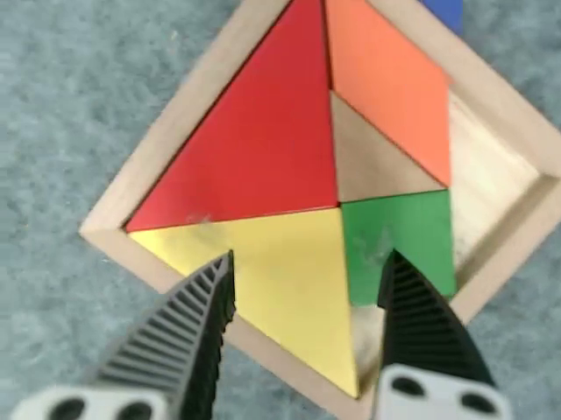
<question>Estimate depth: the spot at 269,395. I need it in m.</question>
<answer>0.140 m</answer>
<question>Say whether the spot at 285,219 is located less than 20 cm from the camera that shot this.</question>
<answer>Yep</answer>
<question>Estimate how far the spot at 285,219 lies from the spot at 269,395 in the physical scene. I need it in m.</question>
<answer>0.066 m</answer>
